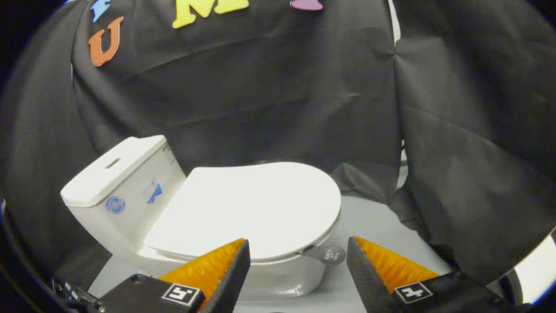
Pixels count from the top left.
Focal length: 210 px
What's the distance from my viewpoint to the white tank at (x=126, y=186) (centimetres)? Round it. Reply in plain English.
The white tank at (x=126, y=186) is at a depth of 39 centimetres.
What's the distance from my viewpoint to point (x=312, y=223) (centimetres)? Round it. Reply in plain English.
Point (x=312, y=223) is at a depth of 36 centimetres.
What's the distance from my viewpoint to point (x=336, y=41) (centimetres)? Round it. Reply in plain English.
Point (x=336, y=41) is at a depth of 81 centimetres.
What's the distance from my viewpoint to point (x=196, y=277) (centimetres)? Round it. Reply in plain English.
Point (x=196, y=277) is at a depth of 9 centimetres.
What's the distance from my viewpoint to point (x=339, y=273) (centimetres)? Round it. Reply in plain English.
Point (x=339, y=273) is at a depth of 62 centimetres.
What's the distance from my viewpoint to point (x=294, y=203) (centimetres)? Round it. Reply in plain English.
Point (x=294, y=203) is at a depth of 43 centimetres.
